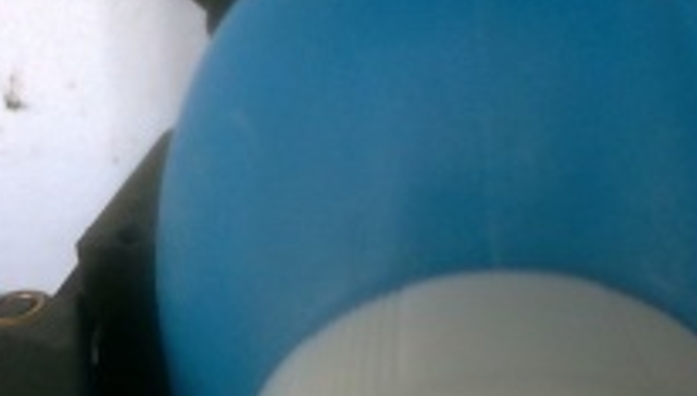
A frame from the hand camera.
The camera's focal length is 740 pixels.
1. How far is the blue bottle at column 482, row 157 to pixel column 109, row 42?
Roughly 22.7 cm in a straight line.
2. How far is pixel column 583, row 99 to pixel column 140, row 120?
Roughly 23.3 cm in a straight line.
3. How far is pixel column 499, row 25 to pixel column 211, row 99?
Roughly 2.9 cm in a straight line.
